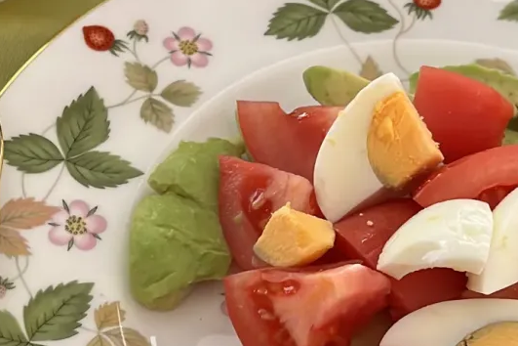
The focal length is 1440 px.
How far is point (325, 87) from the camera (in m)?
0.443
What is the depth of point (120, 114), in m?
0.441
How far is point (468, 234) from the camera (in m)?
0.382
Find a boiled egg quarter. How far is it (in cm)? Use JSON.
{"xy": [372, 148], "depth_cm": 41.0}
